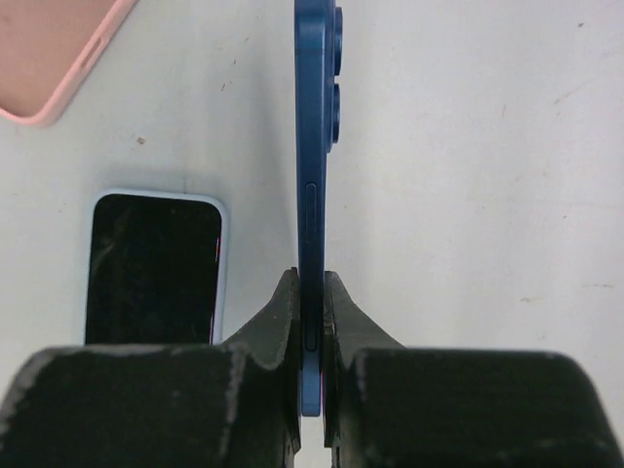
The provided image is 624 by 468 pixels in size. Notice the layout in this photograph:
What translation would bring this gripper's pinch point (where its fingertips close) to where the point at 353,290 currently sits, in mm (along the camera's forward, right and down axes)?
(92, 25, 17)

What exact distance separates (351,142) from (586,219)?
0.175 meters

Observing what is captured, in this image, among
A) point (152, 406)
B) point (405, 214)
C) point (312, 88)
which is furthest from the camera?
point (405, 214)

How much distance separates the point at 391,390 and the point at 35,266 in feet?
0.805

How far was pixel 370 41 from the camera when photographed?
0.775 feet

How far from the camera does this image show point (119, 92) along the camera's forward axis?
21.6 centimetres

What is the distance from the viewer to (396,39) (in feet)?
0.783

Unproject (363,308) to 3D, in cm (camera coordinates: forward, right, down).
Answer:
(24.3, 3.0, 4.6)

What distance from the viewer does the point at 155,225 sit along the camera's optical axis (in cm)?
21.2

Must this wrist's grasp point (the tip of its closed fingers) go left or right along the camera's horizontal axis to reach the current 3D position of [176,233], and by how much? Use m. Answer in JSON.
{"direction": "left", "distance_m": 0.077}

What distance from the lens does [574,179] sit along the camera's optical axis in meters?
0.261

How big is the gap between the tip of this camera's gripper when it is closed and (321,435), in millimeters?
85

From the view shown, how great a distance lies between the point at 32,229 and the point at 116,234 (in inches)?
1.97

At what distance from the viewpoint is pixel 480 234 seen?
0.828 ft

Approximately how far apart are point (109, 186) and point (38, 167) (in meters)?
0.039

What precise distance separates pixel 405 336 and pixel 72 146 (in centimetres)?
23.0

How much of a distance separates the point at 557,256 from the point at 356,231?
0.144 meters

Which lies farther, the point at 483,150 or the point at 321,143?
the point at 483,150

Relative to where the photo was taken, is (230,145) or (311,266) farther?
(230,145)

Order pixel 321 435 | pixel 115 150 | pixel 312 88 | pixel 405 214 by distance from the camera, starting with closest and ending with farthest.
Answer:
pixel 321 435, pixel 312 88, pixel 115 150, pixel 405 214

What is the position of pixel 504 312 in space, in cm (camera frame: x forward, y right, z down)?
(25.7, 12.8, 5.1)

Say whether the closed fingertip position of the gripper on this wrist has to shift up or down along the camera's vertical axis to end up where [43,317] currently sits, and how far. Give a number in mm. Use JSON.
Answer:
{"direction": "down", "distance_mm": 29}

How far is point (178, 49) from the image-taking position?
220 mm

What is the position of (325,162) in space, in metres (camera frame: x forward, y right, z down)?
(0.100, 0.002, -0.020)

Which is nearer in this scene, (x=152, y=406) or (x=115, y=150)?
(x=152, y=406)

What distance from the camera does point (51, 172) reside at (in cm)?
21.3

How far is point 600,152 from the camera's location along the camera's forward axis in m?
0.263
